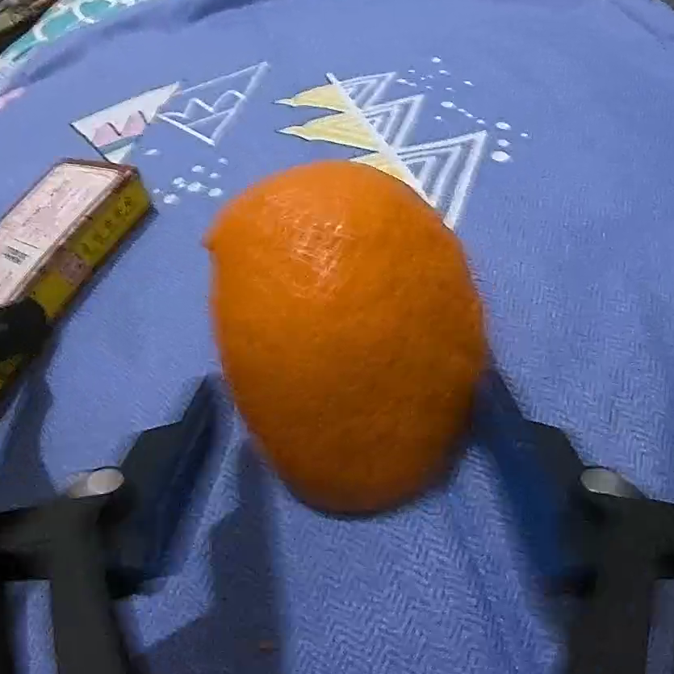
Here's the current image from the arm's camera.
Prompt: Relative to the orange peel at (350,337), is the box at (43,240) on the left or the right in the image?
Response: left

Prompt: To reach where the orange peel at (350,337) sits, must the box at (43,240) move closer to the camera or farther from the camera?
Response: closer

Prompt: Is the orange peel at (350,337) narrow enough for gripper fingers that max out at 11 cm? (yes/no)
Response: yes

